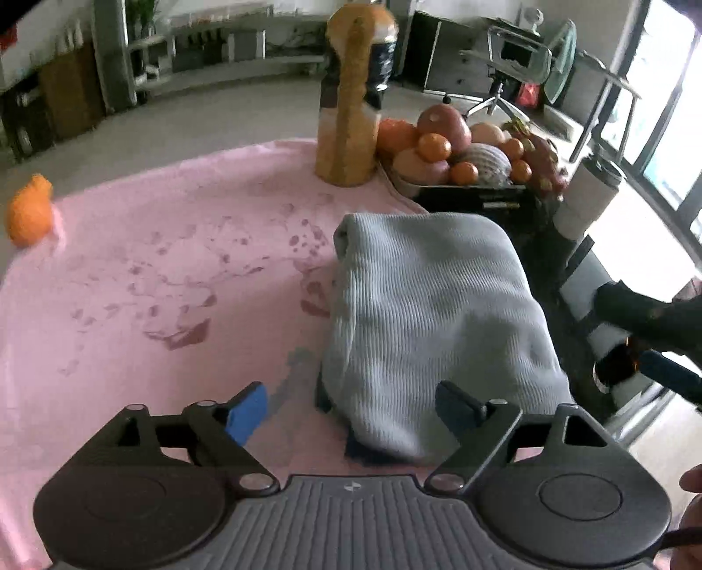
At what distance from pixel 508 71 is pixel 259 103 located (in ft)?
4.45

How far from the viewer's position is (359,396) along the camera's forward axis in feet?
0.70

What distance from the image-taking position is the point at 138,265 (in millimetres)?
323

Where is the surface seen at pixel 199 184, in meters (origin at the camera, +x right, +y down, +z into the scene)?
(-0.226, -0.180, 0.413)

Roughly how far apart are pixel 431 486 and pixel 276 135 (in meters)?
1.49

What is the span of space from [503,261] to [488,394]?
0.13 m

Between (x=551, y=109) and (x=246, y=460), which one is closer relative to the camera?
(x=246, y=460)

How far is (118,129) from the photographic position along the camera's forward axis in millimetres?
1304

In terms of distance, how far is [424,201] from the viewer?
0.42m

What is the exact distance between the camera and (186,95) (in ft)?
5.12

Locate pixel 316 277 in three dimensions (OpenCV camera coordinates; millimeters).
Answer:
(-40, -33, 340)

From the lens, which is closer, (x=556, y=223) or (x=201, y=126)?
(x=556, y=223)

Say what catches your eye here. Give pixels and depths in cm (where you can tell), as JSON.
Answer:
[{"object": "pink cloth", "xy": [132, 285], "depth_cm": 30.7}, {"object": "folded grey ribbed-knit garment", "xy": [435, 316], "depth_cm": 24.7}, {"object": "bottle", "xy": [351, 110], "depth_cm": 33.8}, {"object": "windows", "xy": [671, 114]}]

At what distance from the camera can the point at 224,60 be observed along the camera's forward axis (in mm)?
1476

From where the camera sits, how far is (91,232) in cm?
34.3

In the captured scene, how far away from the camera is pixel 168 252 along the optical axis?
0.34 m

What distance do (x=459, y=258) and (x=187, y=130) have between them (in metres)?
1.59

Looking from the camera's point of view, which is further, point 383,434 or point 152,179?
point 152,179
